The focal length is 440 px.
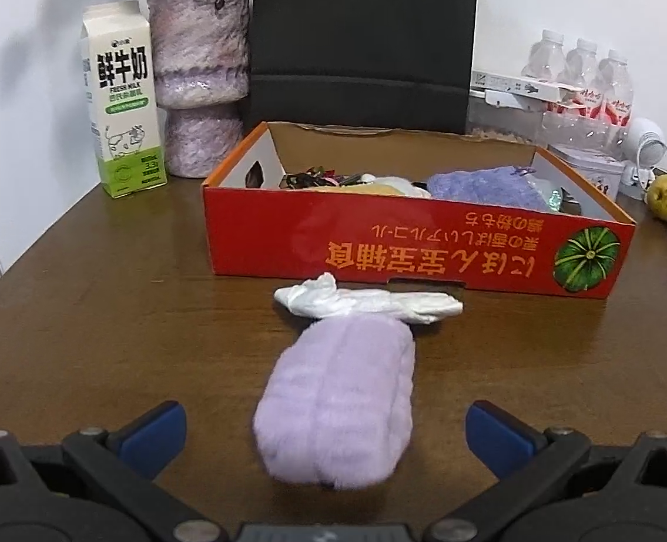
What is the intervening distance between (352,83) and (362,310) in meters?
0.34

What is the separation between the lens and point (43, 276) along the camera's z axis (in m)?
0.32

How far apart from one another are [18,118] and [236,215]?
0.57 meters

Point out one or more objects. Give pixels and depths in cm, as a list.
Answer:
- fluffy headband [339,408]: 15.4 cm
- milk carton [121,102]: 42.3 cm
- paper bag [365,23]: 43.5 cm
- cardboard box [412,246]: 30.0 cm
- vase [201,82]: 44.8 cm
- crumpled cloth [365,303]: 23.9 cm

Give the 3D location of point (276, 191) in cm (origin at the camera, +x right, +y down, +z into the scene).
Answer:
(-3.7, -5.2, 28.4)

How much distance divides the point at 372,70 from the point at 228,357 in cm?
36.7

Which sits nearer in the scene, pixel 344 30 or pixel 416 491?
pixel 416 491

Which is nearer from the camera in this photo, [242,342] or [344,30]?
[242,342]

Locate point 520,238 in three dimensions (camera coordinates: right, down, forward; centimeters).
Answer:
(13.3, -2.4, 29.1)

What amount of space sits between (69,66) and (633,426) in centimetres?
78.0

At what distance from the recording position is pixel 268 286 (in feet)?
1.03

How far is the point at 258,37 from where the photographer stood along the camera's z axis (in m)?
0.44

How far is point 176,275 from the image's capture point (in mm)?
325

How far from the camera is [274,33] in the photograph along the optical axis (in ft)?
1.44

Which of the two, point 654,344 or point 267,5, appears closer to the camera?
point 654,344

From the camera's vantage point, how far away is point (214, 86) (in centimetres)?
45.5

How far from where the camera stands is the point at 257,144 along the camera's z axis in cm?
42.5

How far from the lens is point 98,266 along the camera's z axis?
0.34 meters
